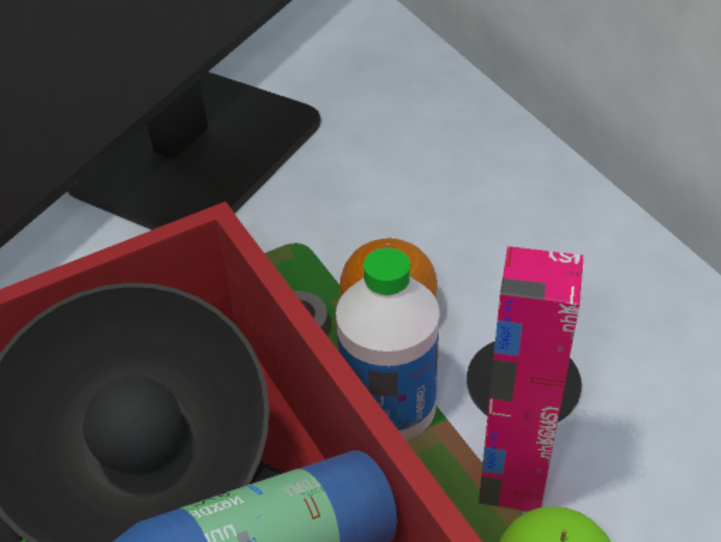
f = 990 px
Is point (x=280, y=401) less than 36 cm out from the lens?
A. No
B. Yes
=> A
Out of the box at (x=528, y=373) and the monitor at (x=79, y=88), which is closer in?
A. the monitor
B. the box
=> B
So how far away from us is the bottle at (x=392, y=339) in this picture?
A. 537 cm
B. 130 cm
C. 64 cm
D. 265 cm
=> C
